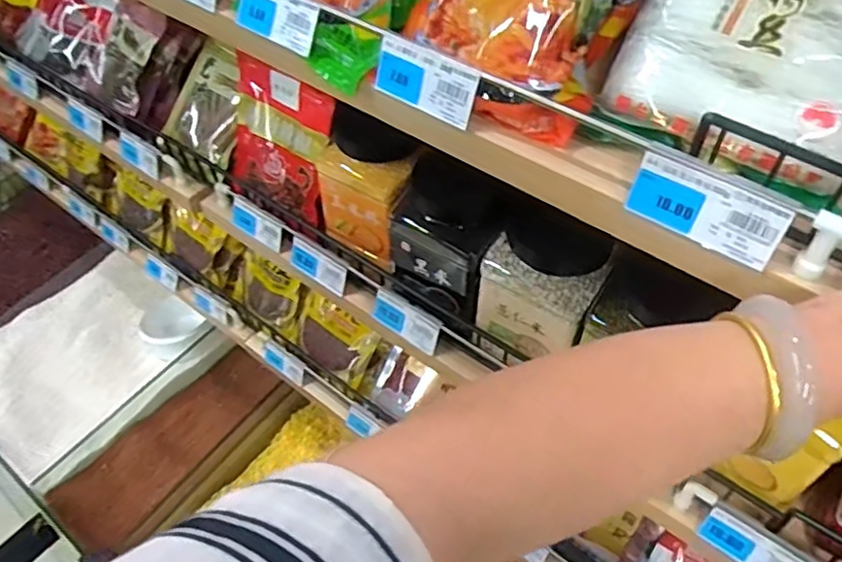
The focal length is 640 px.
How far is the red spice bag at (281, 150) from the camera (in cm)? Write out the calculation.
Edge pixels: (238, 51), (322, 228)
True size ≈ 22.4 cm
Size in pixels = √((322 - 238)² + (228 - 51)²) = 196 px
Distance from the camera = focal length · true size / size in pixels = 640 · 22.4 / 196 = 73.1 cm
